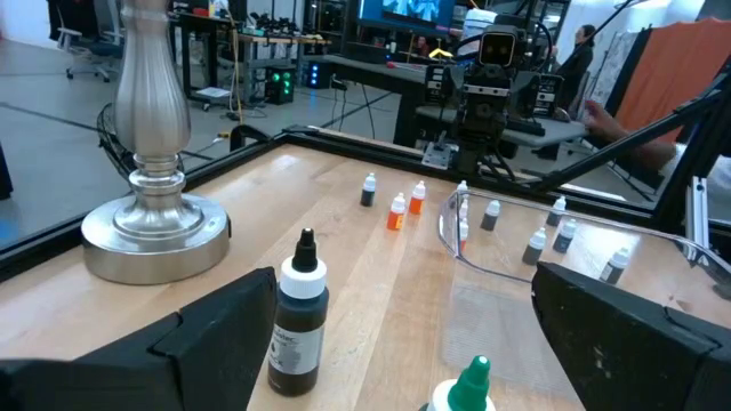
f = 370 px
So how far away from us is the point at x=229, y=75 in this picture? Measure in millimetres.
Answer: Looks like 4323 mm.
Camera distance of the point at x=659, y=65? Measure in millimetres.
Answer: About 3523 mm.
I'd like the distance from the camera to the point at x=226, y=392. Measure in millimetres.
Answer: The camera is 76 mm from the point at x=226, y=392.
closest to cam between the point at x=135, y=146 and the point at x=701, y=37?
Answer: The point at x=135, y=146 is closer.
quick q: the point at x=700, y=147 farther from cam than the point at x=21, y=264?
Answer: Yes
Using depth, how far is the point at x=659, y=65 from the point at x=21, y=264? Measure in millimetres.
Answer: Around 4687 mm.
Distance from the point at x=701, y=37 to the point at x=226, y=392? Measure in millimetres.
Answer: Straight line: 4504 mm.
